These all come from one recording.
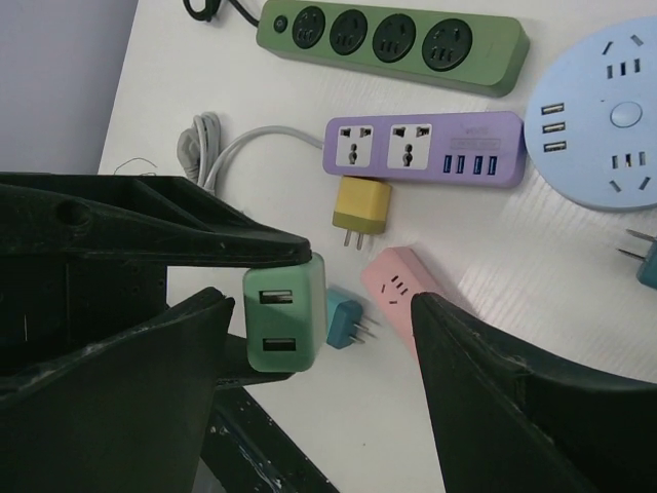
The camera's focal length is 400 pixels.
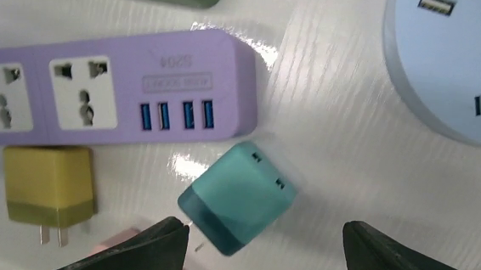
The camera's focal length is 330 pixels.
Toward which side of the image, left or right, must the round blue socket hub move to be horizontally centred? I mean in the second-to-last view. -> left
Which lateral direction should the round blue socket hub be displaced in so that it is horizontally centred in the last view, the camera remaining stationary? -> left
